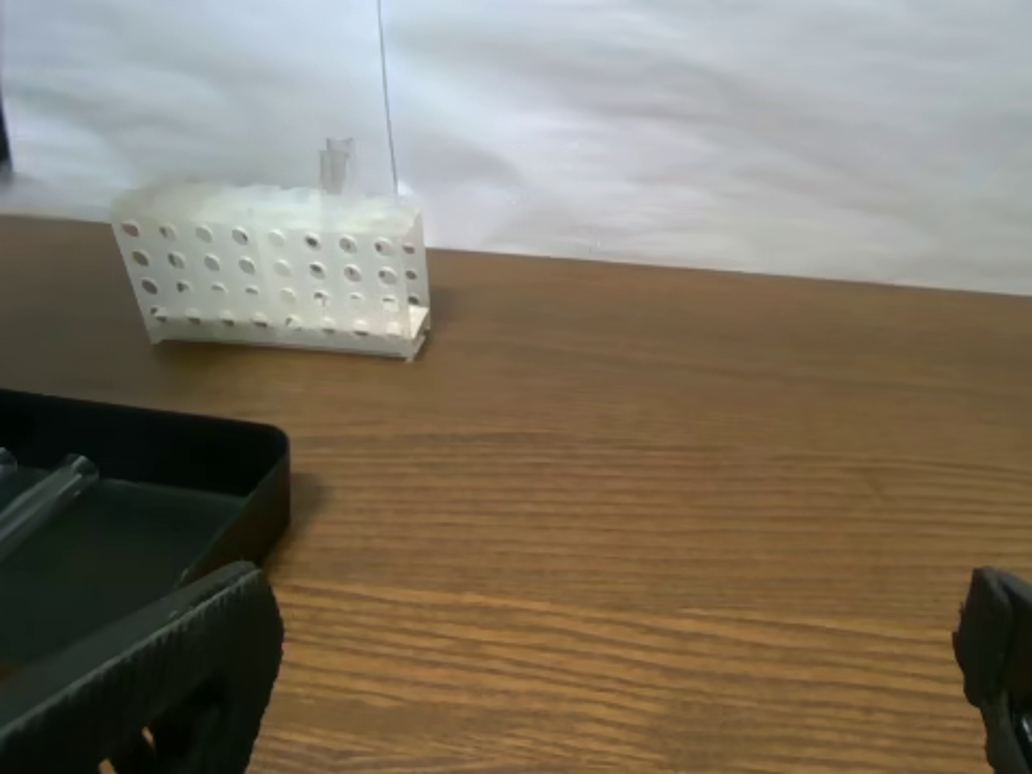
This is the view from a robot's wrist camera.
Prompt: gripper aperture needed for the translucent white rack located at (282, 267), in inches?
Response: 4.0in.

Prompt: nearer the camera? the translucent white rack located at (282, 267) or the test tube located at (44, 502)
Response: The test tube.

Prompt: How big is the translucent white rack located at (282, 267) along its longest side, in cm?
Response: 18.9cm.

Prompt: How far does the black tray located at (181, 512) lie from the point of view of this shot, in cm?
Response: 33.6cm.

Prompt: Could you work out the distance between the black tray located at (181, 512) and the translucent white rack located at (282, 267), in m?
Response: 0.172m.

